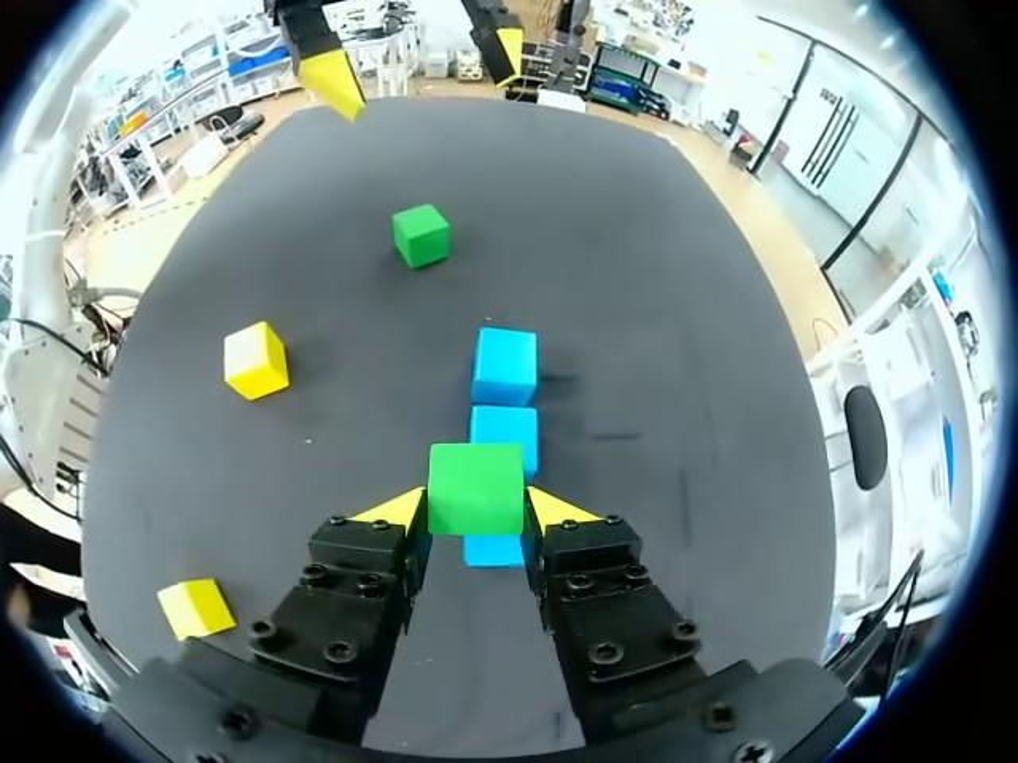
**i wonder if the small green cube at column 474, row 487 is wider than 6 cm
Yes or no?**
no

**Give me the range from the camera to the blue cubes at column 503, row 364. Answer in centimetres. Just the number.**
16.3

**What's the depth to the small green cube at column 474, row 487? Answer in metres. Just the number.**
0.097

